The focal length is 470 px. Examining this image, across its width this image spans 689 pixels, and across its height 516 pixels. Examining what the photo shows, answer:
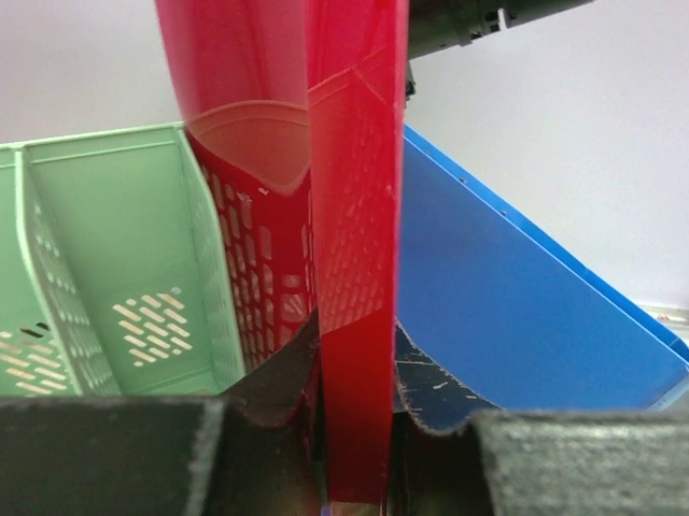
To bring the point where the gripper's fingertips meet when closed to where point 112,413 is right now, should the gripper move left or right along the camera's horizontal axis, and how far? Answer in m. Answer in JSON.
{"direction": "left", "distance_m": 0.020}

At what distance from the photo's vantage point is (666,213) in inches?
19.61

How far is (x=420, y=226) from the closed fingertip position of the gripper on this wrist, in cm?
7.8

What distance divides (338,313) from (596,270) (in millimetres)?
577

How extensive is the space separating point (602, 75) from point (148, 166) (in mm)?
383

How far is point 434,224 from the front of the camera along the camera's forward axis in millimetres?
206

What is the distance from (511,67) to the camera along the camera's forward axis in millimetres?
405

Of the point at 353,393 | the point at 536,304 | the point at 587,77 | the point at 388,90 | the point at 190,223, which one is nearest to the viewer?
the point at 388,90

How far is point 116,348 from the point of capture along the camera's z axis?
372 mm

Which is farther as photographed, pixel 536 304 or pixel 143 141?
pixel 143 141

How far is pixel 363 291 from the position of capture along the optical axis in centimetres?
7.4

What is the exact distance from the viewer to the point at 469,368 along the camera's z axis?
7.85 inches

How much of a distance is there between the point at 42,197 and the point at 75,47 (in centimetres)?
23.3

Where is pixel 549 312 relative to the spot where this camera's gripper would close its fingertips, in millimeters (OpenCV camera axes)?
(74, 1, 23)

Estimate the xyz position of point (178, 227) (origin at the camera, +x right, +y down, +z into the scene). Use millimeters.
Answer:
(-113, -21, 318)

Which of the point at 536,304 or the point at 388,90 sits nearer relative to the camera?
the point at 388,90

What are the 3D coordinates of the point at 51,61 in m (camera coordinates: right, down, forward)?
(-0.269, -0.180, 0.428)

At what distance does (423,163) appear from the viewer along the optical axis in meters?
0.207

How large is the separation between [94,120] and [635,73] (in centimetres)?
51.3

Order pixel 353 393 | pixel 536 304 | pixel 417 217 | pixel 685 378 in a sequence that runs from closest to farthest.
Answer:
pixel 353 393, pixel 685 378, pixel 536 304, pixel 417 217

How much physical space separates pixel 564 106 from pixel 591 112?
2.7 centimetres

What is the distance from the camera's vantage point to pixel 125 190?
11.03 inches

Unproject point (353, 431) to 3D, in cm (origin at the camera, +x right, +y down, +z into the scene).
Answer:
(0.2, 3.3, 8.8)

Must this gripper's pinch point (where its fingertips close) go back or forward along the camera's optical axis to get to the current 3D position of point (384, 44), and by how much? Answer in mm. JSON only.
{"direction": "back", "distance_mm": 92}

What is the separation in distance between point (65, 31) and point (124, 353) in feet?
0.934

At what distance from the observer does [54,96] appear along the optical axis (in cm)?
45.1

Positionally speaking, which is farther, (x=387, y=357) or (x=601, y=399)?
(x=601, y=399)
